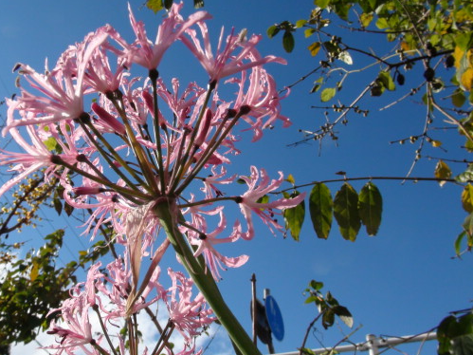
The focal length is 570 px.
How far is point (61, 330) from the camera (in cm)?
40.2
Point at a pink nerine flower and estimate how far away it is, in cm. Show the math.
Location: (227, 54)
Edge pixels: (182, 42), (285, 63)
Apparent size = √((285 - 182)² + (63 - 42)²) = 105 px
Real size ≈ 5.9 cm
Distance from the camera = focal length · real size / apparent size = 570 · 5.9 / 105 = 32.0 cm
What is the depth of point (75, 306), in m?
0.416
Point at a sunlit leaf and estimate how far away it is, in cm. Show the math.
Location: (347, 212)
Edge pixels: (345, 182), (350, 240)
Apparent size = √((350 - 345)² + (240 - 182)²) = 58 px
Real size ≈ 4.8 cm
Distance from the camera = focal length · real size / apparent size = 570 · 4.8 / 58 = 47.2 cm
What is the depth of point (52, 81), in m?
0.312
